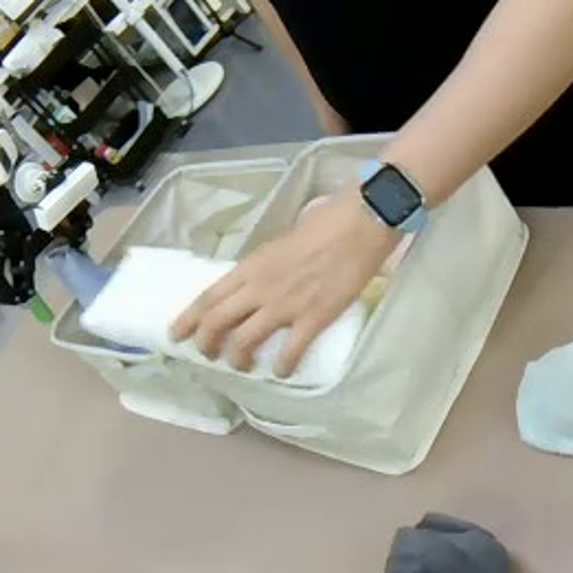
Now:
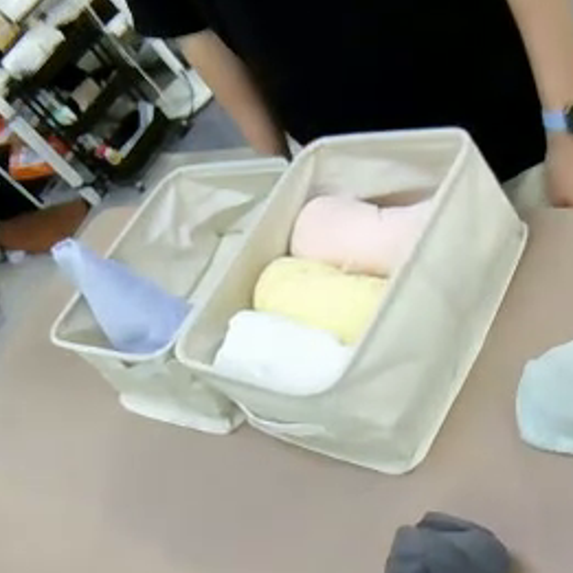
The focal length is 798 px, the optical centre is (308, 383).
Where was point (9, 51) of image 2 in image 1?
[10, 50]
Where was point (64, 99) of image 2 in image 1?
[64, 99]
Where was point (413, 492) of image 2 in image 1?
[413, 493]
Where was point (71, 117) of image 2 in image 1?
[70, 116]
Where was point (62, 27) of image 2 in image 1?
[61, 26]
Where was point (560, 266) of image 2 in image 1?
[561, 267]
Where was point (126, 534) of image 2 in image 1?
[125, 534]
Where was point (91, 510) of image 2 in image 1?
[90, 510]
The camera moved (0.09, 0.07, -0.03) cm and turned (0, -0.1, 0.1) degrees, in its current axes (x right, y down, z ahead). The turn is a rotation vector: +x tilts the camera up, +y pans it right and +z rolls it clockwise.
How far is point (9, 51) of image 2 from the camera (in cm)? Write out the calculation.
Match in image 1: (10, 50)
Lens distortion: too large to triangulate
Estimated depth ≈ 305.0 cm
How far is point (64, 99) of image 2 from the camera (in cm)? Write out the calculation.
Match in image 1: (64, 99)
Lens distortion: too large to triangulate
Estimated depth ≈ 316.0 cm
